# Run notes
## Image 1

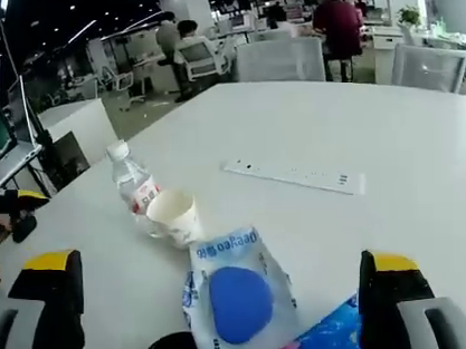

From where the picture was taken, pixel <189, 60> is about 2.598 metres away.
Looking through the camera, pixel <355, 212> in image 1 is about 0.352 metres away.
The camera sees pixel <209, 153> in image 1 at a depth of 0.599 metres.
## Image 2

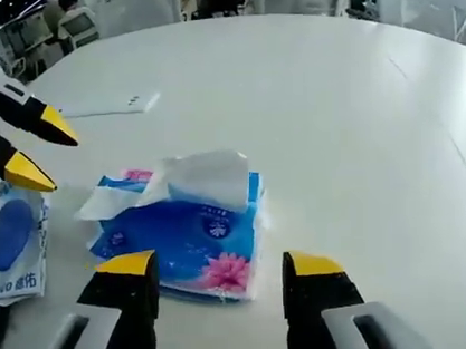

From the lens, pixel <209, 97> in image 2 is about 0.347 metres away.
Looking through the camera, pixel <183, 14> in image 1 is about 4.358 metres away.
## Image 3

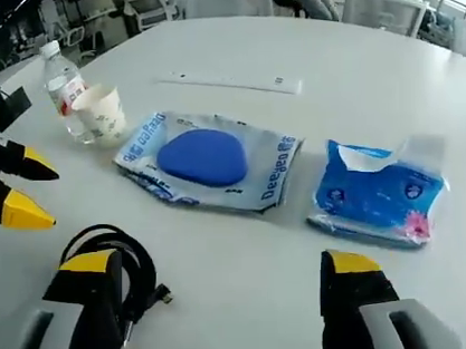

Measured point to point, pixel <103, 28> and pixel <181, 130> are 4.613 metres apart.
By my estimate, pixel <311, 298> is 0.173 metres from the camera.
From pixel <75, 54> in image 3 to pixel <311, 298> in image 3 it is 4.713 metres.
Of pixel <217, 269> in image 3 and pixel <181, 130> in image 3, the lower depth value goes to pixel <217, 269> in image 3.
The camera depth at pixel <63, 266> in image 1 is 0.075 metres.
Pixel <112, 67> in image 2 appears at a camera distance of 0.520 metres.
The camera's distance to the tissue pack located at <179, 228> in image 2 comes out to 0.169 metres.
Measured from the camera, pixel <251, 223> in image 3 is 0.228 metres away.
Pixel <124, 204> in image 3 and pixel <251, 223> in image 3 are 0.148 metres apart.
